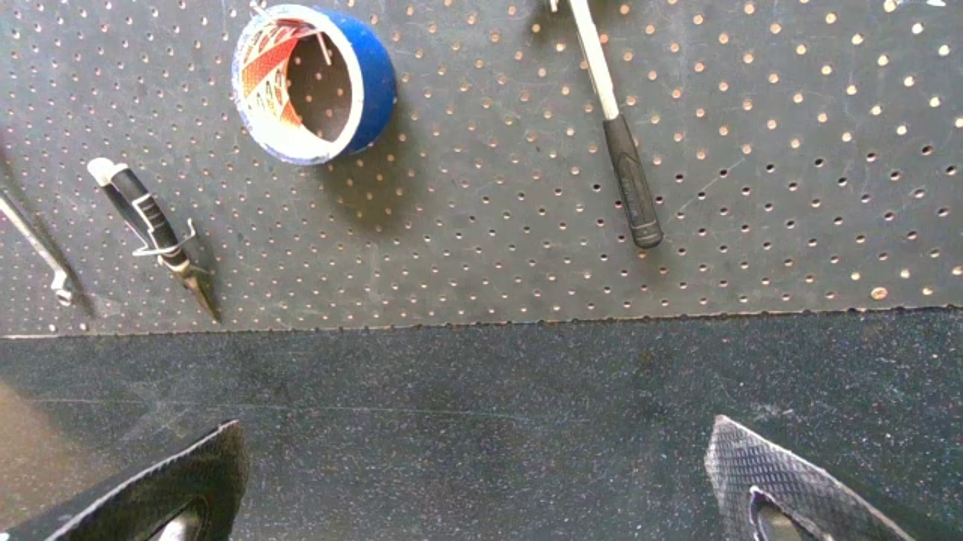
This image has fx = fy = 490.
How far are the pincers' tips from the tape roll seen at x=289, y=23?
Around 11.4 inches.

How far are the pincers' tips from the hammer?
Around 9.7 inches.

